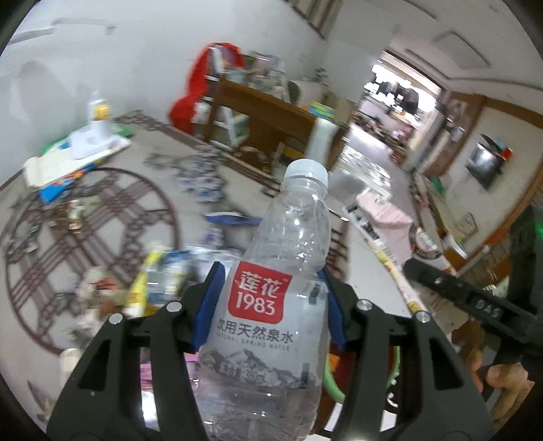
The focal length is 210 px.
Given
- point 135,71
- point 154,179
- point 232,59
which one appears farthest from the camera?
point 232,59

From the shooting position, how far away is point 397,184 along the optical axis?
3129 millimetres

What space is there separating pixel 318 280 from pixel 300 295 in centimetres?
1.8

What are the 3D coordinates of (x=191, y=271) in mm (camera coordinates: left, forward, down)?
(110, 270, 82)

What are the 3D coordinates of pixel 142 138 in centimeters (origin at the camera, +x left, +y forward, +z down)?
(38.9, 52.1, -22.8)

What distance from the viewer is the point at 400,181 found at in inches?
130.16

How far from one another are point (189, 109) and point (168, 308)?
104.0cm

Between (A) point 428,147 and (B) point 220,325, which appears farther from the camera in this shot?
(A) point 428,147

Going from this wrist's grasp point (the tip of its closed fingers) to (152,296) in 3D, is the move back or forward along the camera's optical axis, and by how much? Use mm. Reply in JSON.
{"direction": "forward", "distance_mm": 81}

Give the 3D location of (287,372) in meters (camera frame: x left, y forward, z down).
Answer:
(-0.007, 0.066, 0.064)

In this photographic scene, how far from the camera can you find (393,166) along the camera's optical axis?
3.84 m

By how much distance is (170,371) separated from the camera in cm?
4.3

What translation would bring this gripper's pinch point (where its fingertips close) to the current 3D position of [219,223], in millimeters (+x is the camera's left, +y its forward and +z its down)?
(98, 270, -16)

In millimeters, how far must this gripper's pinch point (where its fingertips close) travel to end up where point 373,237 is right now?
104

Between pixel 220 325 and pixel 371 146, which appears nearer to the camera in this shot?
pixel 220 325

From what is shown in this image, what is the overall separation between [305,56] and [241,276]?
2.67m

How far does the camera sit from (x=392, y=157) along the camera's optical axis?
4.06 metres

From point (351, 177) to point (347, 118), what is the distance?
1.04 meters

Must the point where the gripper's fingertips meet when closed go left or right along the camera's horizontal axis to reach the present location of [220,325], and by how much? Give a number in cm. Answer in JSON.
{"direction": "left", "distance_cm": 2.0}

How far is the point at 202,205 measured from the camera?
419mm

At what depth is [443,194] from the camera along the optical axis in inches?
98.23

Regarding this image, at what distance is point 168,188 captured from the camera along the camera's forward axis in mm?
420

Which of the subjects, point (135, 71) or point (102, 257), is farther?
point (135, 71)

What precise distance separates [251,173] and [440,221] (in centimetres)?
249.0

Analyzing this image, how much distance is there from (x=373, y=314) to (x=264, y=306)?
0.04 metres

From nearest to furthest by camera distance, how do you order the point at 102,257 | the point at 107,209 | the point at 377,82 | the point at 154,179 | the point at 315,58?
the point at 102,257
the point at 107,209
the point at 154,179
the point at 315,58
the point at 377,82

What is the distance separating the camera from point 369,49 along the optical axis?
223.1 centimetres
